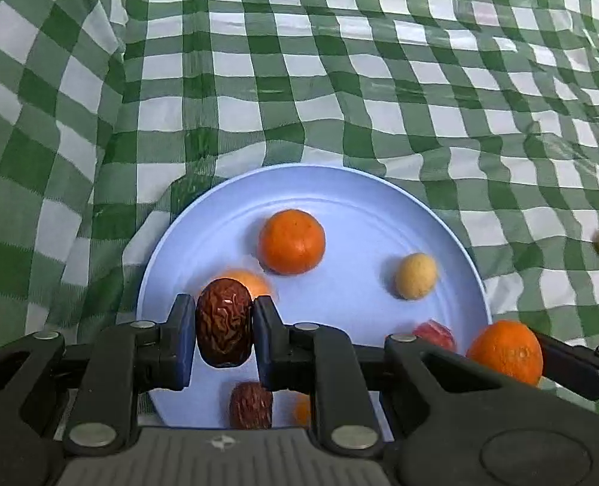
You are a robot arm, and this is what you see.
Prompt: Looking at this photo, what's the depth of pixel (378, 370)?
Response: around 3.9 in

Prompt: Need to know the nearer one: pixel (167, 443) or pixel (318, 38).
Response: pixel (167, 443)

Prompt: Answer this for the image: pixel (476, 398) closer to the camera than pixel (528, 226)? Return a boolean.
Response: true

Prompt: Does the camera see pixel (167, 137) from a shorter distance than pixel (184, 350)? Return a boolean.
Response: false

